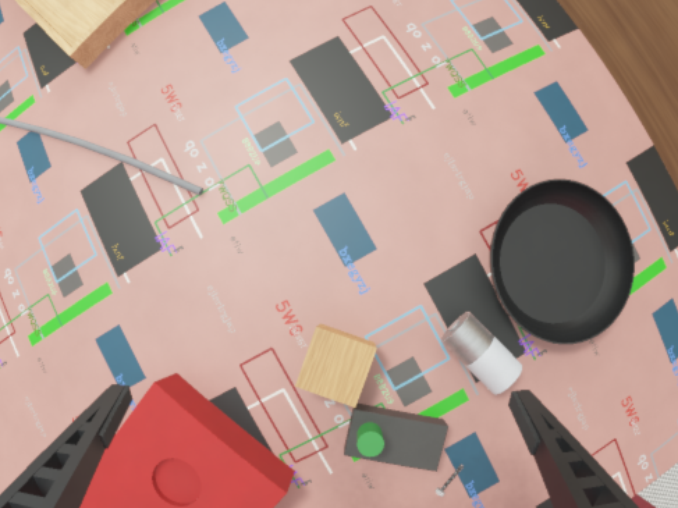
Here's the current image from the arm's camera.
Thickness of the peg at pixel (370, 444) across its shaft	1.5 centimetres
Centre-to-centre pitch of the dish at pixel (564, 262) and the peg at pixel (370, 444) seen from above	16.5 centimetres
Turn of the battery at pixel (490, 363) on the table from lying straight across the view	43°
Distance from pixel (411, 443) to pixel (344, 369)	6.7 centimetres
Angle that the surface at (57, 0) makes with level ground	0°
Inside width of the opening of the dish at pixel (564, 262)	10.3 centimetres
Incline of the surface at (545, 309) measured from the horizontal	0°
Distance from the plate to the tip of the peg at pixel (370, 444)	2.1 centimetres
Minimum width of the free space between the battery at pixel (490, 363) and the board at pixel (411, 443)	3.4 centimetres
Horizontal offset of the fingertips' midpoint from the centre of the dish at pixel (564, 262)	15.2 centimetres
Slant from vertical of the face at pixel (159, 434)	90°
